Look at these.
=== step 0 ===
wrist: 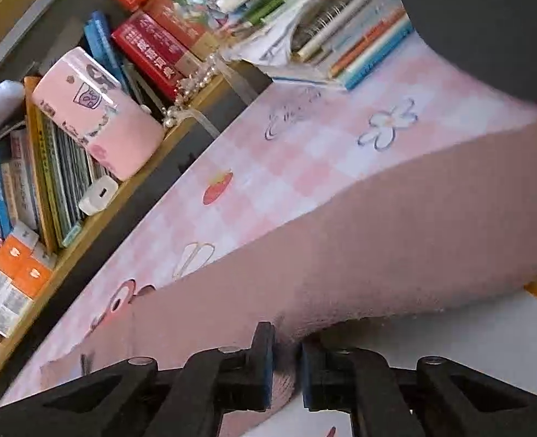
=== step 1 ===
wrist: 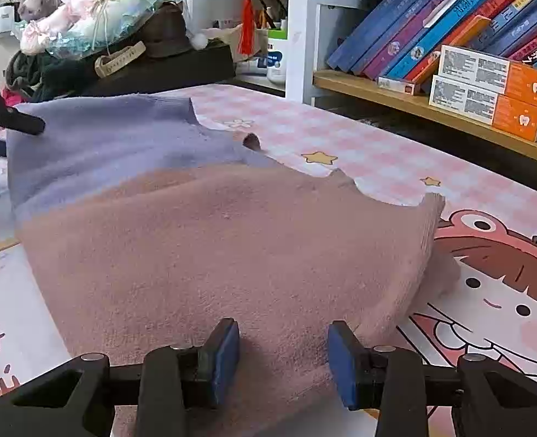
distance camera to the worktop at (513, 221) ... 295mm
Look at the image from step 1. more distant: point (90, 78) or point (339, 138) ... point (90, 78)
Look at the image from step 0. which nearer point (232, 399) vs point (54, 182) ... point (232, 399)
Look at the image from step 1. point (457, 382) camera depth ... 77mm
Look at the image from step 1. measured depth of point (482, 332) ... 186mm
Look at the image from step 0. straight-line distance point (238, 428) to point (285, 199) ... 157mm
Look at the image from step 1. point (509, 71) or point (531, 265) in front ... point (531, 265)
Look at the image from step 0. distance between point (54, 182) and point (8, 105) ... 136mm
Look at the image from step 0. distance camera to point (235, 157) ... 392mm
